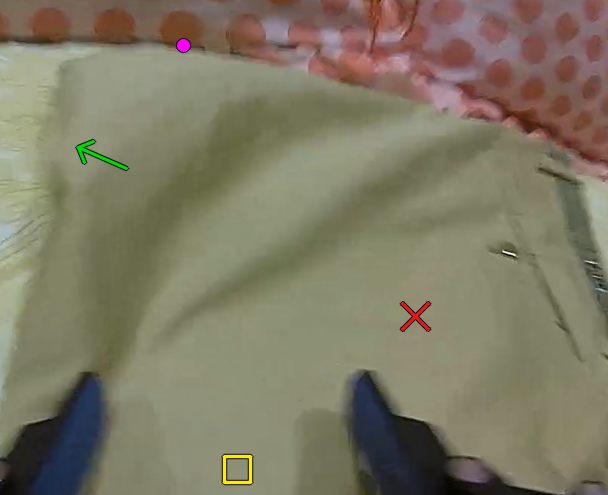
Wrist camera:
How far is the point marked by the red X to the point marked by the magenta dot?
Approx. 22.7 cm
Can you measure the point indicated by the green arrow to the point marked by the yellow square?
Approx. 11.6 cm
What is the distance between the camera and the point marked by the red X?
Approx. 18.8 cm
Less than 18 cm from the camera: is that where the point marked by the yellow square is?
Yes
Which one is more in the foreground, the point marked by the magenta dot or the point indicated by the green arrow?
The point indicated by the green arrow
